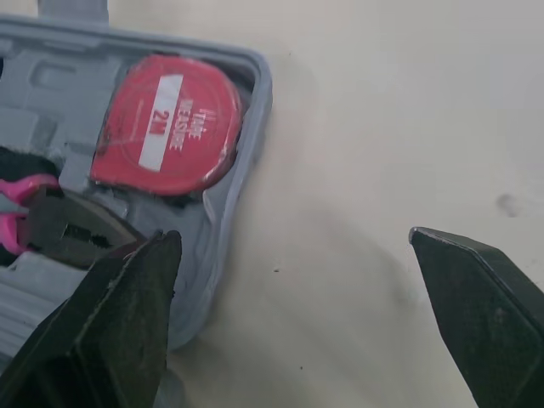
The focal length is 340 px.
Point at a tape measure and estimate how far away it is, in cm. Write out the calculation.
Location: (167, 142)
Opposite edges: (156, 194), (185, 58)
Size in pixels = sqrt((185 - 156)**2 + (194 - 58)**2) = 139 px
Physical size ~ 5.7 cm
Depth = focal length * physical size / size in pixels = 340 * 5.7 / 139 = 13.9 cm
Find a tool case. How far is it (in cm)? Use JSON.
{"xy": [66, 63], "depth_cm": 15.5}
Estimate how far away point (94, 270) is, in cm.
6.6
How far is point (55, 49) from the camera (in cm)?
15.5
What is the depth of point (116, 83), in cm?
14.7
